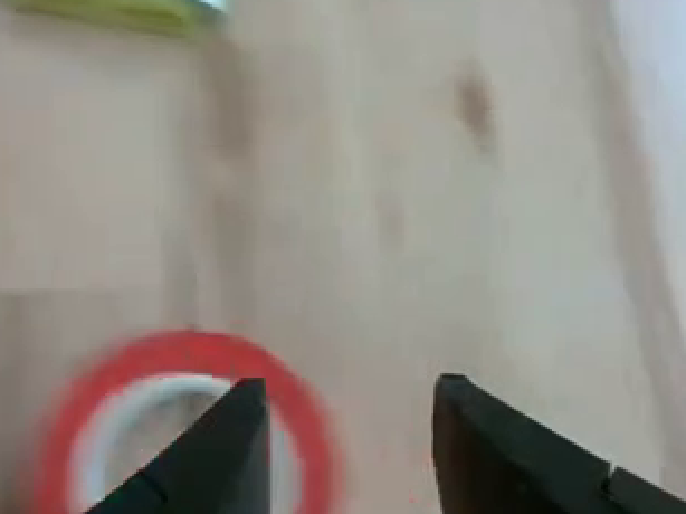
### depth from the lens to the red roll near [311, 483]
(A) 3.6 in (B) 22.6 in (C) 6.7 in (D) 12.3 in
C

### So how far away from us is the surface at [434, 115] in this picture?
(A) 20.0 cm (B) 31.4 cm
A

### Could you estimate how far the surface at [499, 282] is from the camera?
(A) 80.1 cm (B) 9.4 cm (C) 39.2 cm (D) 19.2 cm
D

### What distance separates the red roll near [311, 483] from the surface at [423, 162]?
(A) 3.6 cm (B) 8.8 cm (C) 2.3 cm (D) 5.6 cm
B

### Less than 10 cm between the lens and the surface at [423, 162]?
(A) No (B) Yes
A

